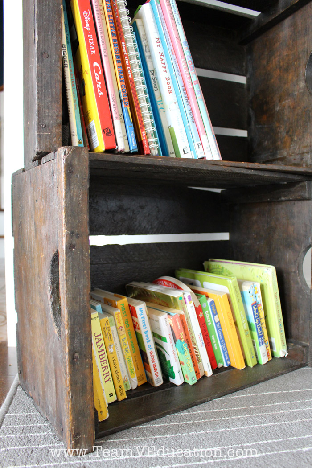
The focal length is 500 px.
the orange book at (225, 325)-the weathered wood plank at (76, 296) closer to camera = weathered wood plank
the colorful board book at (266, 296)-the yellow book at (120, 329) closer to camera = yellow book
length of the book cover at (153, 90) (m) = 0.24
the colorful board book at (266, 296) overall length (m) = 0.21
